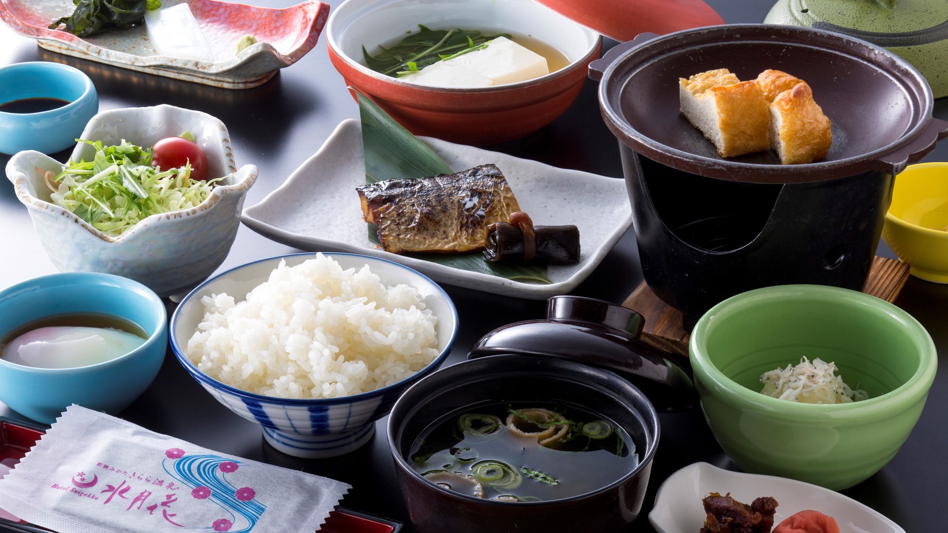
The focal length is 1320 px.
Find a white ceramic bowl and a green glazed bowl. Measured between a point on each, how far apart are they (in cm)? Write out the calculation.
White ceramic bowl: at (311, 415), depth ≈ 52.6 cm
Green glazed bowl: at (824, 336), depth ≈ 56.9 cm
Gap in the image plane ≈ 21.7 cm
Depth gap = 56.9 − 52.6 = 4.3 cm
Straight-line distance = √(gap in the image plane² + depth gap²) = √(21.7² + 4.3²) = 22.1 cm
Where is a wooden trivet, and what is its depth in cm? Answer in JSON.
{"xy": [678, 331], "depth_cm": 61.3}
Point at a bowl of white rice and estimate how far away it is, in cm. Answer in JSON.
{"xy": [313, 344], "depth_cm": 53.6}
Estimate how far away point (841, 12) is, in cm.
81.1
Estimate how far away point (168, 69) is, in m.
0.895
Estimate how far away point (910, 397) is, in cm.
50.7
